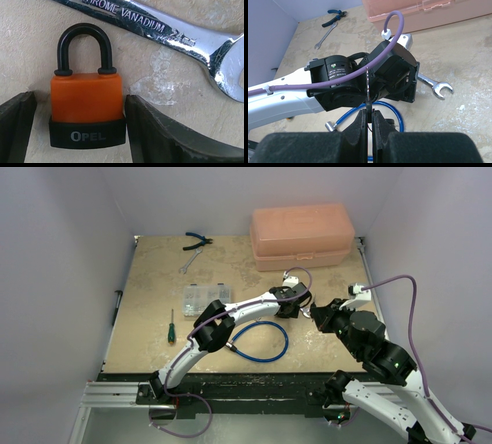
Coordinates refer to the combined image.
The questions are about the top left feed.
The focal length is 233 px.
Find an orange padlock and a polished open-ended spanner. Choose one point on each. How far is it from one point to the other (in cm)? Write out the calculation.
Orange padlock: at (86, 102), depth ≈ 13.1 cm
Polished open-ended spanner: at (112, 20), depth ≈ 13.7 cm
Gap in the image plane ≈ 4.9 cm
Depth gap = 13.7 − 13.1 = 0.6 cm
Distance = √(gap in the image plane² + depth gap²) = √(4.9² + 0.6²) = 4.9 cm
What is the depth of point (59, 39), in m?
0.14
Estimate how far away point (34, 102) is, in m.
0.15
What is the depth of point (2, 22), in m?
0.14
